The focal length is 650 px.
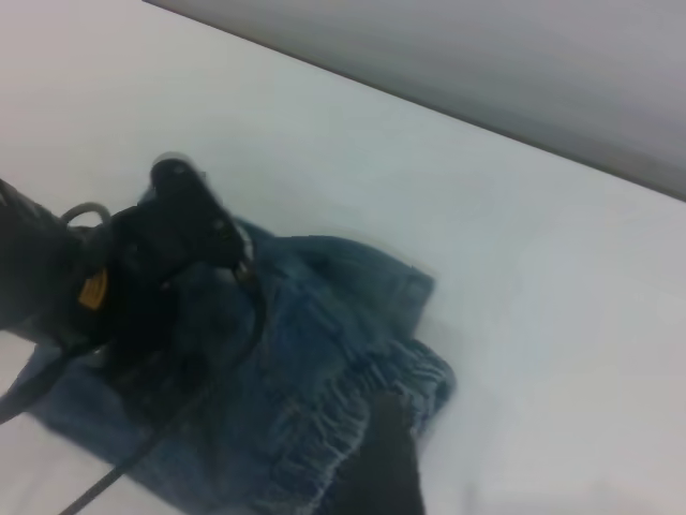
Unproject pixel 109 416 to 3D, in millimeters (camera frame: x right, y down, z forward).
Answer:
(-156, 106, 452)

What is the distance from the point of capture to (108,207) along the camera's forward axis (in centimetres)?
56.4

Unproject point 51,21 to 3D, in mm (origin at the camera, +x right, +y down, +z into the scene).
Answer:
(-287, -243, 663)

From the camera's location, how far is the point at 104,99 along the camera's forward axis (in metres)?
0.613

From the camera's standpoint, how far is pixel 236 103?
589mm

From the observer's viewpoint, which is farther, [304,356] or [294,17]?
[294,17]

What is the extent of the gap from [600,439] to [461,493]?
0.324ft

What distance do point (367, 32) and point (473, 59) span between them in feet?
0.333

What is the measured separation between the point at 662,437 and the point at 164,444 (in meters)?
0.328

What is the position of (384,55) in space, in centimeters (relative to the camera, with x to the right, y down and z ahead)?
(4.3, -19.2, 60.6)

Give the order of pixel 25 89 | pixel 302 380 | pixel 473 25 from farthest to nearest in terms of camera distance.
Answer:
pixel 25 89 > pixel 473 25 > pixel 302 380

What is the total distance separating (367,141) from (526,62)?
143mm

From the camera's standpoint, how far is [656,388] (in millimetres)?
442

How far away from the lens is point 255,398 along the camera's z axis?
0.422m

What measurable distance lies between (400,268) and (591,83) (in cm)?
21.2

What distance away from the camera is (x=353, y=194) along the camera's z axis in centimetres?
53.4

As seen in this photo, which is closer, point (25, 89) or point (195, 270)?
point (195, 270)

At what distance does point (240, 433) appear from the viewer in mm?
417

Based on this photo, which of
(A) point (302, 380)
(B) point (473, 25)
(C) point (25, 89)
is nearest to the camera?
(A) point (302, 380)

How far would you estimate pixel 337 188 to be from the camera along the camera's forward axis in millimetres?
539

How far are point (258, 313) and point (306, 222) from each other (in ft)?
0.366

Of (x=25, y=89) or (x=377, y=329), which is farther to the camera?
(x=25, y=89)

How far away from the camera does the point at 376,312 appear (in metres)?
0.448
